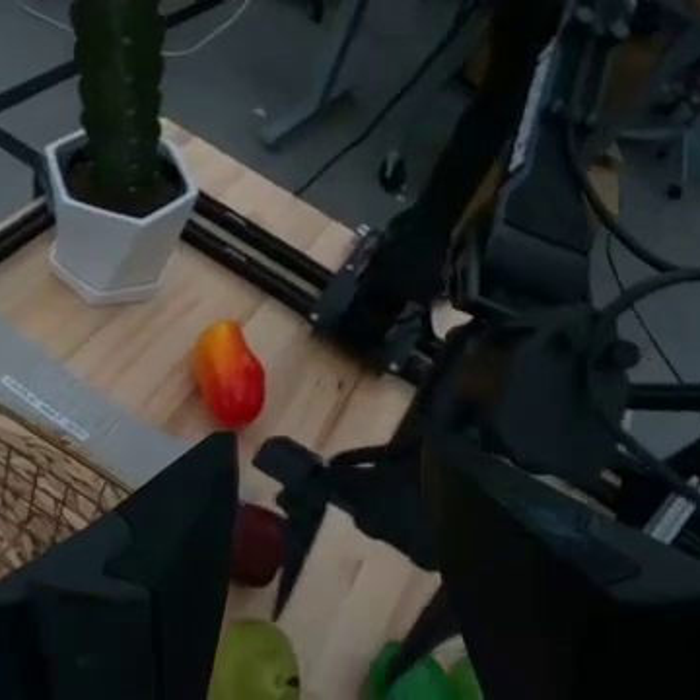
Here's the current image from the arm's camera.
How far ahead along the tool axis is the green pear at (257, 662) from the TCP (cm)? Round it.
around 25 cm
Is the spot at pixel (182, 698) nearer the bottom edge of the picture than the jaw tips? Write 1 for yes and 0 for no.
1
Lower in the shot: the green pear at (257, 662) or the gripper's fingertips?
the green pear at (257, 662)
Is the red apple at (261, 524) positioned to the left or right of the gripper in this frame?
left
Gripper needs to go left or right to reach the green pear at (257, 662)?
left
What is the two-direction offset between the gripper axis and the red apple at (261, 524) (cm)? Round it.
3 cm to the left / 25 cm down
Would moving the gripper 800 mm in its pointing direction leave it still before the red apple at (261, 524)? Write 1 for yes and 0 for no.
0
